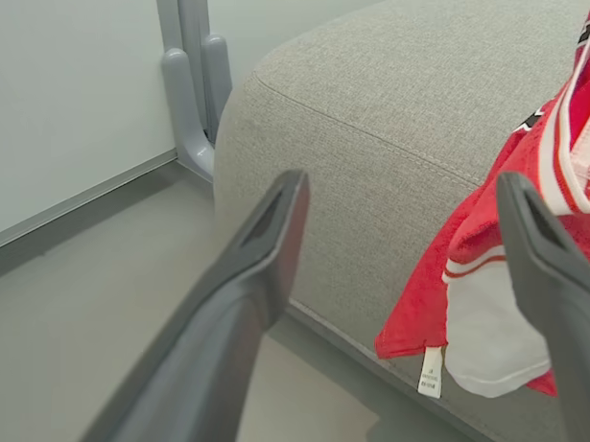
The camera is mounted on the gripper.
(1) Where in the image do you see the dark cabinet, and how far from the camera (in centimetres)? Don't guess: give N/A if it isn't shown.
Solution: N/A
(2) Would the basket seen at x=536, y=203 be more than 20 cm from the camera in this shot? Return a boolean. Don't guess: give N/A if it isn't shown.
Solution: N/A
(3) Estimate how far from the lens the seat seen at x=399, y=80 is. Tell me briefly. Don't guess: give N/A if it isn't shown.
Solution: Close to 40.0 cm.
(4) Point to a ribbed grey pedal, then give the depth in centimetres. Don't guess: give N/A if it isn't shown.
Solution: N/A
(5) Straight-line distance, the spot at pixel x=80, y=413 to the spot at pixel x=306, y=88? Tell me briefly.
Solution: 42.0 cm or so.
